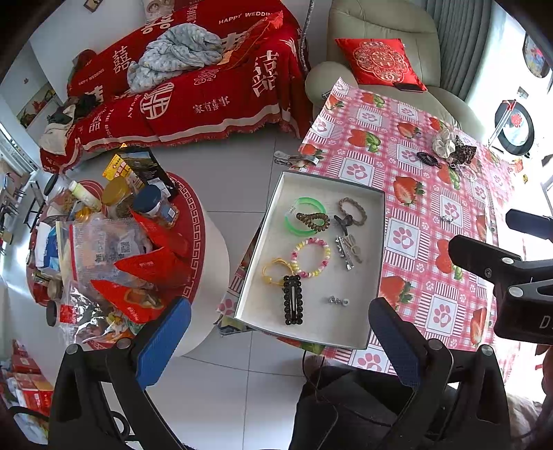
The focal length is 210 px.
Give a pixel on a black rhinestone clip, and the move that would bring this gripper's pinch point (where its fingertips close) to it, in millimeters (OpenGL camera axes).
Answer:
(293, 299), offset (23, -64, -196)

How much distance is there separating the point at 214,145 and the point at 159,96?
0.506 meters

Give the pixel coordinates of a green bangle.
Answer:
(292, 228)

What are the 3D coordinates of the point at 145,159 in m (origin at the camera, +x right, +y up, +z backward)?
(-0.395, 0.230, -0.513)

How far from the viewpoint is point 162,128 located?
1.097 metres

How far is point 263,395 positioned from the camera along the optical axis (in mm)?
723

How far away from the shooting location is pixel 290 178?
0.418 m

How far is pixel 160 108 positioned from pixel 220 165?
21.88 inches

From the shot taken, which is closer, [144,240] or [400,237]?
[400,237]

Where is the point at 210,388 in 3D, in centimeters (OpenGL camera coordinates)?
(-30.8, -67.8, -74.5)

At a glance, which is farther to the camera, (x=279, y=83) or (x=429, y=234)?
(x=279, y=83)

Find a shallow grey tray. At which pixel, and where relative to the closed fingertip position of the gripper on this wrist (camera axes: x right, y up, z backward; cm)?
(311, 323), offset (5.2, -10.4, -19.0)

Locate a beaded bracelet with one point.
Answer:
(327, 254)

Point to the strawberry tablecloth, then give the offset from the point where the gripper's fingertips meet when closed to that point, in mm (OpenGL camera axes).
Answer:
(408, 193), offset (288, 131, -276)

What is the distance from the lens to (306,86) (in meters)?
0.743

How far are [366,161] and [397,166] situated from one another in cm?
8.0

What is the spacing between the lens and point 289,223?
380mm

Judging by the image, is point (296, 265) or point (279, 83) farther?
point (279, 83)

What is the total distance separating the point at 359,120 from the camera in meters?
0.515

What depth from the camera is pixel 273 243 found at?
0.382m

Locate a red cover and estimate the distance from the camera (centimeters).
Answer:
(207,86), 90.3 centimeters

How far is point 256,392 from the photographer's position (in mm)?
730

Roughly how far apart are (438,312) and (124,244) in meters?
0.787
